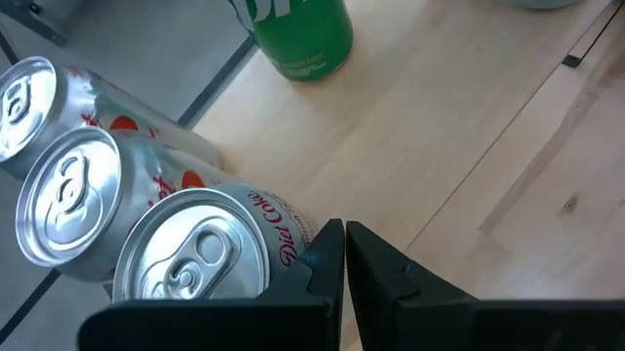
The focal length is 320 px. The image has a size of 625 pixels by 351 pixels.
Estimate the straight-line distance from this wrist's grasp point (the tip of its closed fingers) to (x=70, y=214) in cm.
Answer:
9.9

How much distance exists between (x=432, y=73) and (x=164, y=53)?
1.95m

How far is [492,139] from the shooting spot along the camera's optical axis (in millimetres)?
190

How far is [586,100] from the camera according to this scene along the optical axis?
306 mm

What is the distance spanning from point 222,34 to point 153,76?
466mm

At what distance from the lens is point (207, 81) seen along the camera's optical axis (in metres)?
1.64

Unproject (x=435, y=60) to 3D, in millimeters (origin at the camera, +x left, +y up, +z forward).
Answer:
(-82, 80, 214)

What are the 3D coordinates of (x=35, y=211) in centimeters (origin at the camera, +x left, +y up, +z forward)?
(10.6, -1.2, 11.9)

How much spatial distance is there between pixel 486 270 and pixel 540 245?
0.05m

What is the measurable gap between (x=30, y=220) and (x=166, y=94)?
1.80m

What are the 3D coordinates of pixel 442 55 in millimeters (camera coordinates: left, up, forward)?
(-87, 84, 214)

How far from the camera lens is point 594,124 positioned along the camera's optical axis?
11.76 inches

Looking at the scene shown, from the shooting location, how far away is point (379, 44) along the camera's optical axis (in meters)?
0.23

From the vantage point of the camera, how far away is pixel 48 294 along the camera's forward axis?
1.60m

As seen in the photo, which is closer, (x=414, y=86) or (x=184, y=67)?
(x=414, y=86)

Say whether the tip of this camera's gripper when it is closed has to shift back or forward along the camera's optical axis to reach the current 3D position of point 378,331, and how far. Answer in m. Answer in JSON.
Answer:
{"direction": "back", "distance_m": 0.040}

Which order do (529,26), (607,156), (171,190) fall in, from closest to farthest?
(171,190)
(529,26)
(607,156)

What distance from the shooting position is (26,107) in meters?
0.14

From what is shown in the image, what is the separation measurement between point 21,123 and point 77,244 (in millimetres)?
76

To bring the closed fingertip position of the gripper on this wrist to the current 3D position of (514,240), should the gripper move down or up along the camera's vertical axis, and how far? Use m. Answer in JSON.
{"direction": "down", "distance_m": 0.039}

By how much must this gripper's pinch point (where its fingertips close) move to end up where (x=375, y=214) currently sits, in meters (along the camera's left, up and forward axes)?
(-0.028, -0.004, 0.091)

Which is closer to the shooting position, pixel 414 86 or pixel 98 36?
pixel 414 86

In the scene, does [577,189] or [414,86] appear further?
[577,189]

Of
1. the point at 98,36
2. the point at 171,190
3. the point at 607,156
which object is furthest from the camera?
the point at 98,36

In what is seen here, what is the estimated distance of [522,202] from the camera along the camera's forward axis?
0.988ft

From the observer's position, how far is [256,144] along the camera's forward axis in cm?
24.3

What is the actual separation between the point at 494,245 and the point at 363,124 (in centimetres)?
18.9
